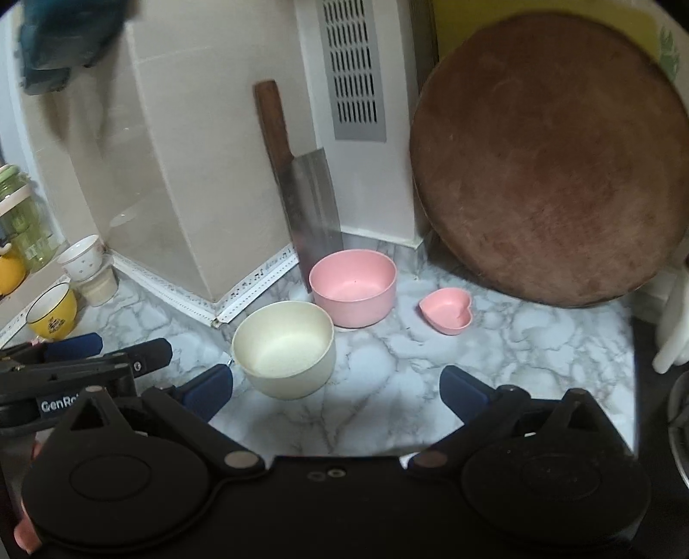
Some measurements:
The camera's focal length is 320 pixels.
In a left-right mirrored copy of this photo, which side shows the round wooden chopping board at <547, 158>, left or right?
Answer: Left.
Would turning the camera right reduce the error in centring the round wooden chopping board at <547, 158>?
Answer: Yes.
